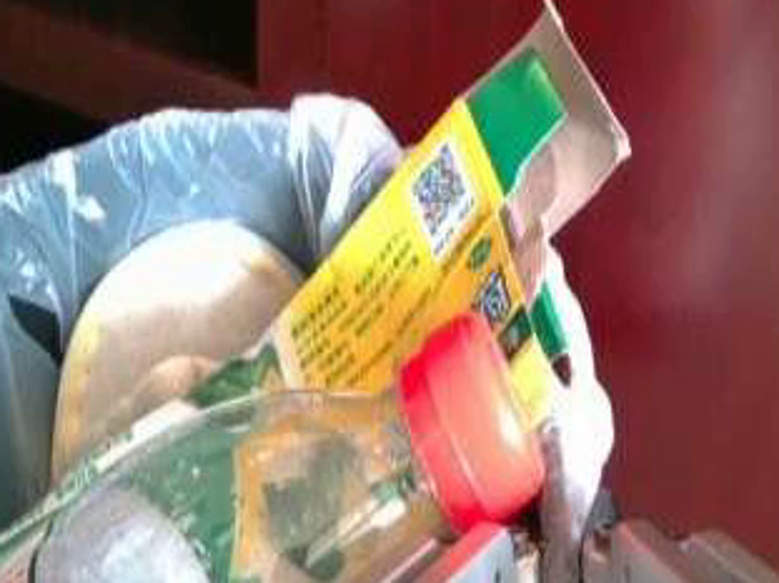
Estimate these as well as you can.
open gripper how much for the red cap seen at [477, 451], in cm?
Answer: 2.0 centimeters.
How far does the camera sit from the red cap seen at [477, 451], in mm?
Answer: 154 millimeters.
